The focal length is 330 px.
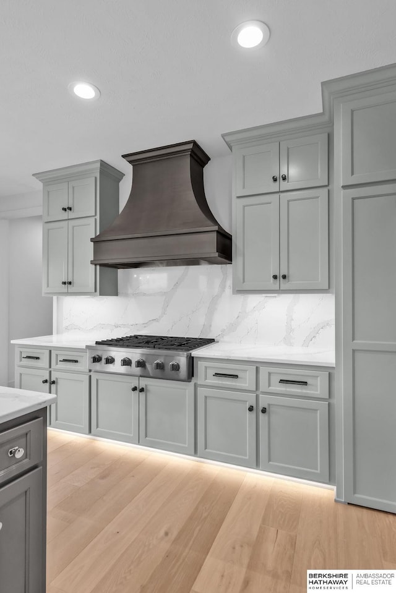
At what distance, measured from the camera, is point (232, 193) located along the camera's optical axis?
111 inches

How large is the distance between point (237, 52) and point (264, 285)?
157 centimetres

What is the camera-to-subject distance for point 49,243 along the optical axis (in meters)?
3.67

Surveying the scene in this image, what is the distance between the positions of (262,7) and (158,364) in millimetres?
2290

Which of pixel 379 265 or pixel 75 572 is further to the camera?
pixel 379 265

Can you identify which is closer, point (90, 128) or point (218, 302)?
point (90, 128)

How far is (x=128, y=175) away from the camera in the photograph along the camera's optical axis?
3654 mm

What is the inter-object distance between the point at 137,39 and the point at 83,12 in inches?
11.0

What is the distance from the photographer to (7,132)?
9.03 ft

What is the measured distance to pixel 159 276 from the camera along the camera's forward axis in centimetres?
348

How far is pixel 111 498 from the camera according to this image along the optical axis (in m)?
2.20

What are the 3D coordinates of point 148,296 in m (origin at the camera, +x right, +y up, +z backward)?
(-0.53, 0.00, -3.54)

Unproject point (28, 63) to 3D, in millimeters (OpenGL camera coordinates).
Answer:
(-990, 1359, -1947)

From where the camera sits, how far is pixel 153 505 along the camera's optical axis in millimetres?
2123

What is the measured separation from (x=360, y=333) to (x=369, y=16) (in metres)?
1.66

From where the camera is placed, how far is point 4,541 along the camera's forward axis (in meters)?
1.12

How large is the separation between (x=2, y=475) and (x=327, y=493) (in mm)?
2020

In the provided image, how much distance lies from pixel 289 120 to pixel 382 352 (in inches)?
71.6

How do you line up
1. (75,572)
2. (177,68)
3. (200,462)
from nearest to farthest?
1. (75,572)
2. (177,68)
3. (200,462)

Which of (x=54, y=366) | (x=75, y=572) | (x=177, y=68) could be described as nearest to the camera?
(x=75, y=572)

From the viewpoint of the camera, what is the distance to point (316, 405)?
2.27 m

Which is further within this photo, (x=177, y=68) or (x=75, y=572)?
(x=177, y=68)

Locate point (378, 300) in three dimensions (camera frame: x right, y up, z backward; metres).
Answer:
(1.10, -0.02, -2.03)
